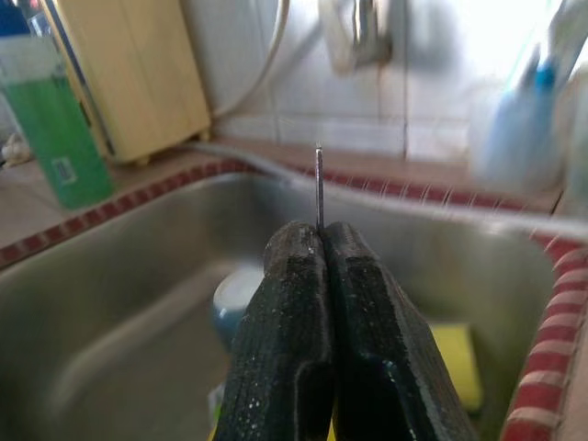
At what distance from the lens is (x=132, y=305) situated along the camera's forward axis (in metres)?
0.424

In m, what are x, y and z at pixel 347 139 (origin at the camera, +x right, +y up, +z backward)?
(0.062, 0.095, -0.436)

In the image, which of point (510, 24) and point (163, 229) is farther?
point (163, 229)

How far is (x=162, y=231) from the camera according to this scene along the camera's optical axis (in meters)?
0.439

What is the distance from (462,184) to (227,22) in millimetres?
370

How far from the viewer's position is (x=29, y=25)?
0.358 metres

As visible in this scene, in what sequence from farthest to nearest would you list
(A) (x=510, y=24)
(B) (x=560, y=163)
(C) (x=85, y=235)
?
1. (C) (x=85, y=235)
2. (A) (x=510, y=24)
3. (B) (x=560, y=163)

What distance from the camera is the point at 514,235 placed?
25.1 centimetres

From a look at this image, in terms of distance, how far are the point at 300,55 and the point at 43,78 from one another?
0.879 feet

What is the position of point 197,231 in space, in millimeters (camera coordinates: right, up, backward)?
(-124, -15, -466)

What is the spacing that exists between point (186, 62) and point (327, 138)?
230mm

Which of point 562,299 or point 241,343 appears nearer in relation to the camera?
point 241,343

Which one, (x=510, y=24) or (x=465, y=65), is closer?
(x=510, y=24)

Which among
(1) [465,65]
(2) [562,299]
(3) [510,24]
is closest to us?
(2) [562,299]

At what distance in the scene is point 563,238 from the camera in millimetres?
227

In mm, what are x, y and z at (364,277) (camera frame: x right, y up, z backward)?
(13, -11, -68)

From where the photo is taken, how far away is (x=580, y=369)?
15.2 centimetres

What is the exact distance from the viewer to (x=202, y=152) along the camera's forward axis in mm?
520

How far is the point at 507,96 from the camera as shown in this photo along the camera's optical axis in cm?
25.0

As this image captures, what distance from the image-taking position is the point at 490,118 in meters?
0.265

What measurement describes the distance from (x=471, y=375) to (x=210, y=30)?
1.683 feet

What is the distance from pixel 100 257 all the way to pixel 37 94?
0.569 feet

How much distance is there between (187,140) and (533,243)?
18.55 inches
